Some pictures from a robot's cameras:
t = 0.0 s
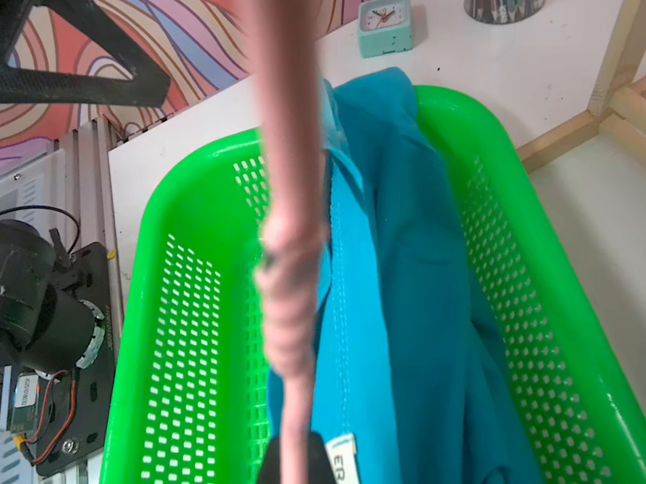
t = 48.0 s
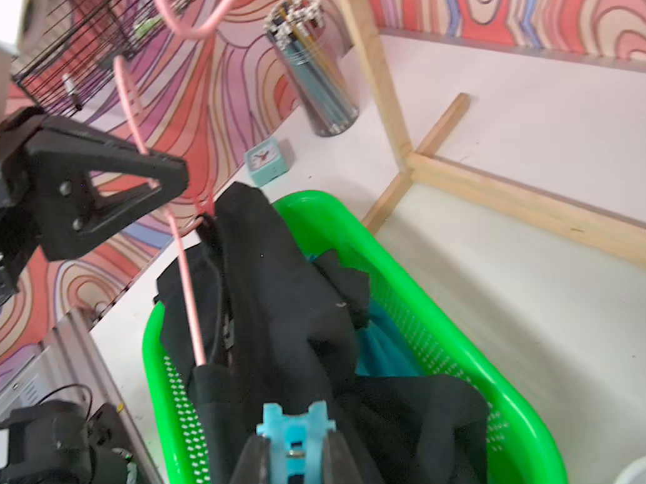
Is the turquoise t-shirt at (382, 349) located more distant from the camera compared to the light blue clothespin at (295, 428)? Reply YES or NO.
YES

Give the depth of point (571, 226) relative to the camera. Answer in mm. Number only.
435

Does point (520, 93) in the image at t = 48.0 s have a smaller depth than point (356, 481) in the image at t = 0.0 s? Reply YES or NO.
NO

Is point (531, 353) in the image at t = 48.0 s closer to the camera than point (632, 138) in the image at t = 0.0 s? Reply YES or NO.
NO

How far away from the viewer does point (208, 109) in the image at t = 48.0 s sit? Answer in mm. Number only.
709

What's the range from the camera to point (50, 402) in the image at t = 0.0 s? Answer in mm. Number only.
353

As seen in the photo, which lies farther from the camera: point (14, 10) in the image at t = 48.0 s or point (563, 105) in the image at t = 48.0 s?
point (563, 105) in the image at t = 48.0 s

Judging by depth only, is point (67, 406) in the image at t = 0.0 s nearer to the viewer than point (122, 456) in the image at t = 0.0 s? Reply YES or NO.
NO

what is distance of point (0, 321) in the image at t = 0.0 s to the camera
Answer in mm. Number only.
263

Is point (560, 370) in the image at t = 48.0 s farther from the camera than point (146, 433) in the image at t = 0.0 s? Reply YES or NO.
YES

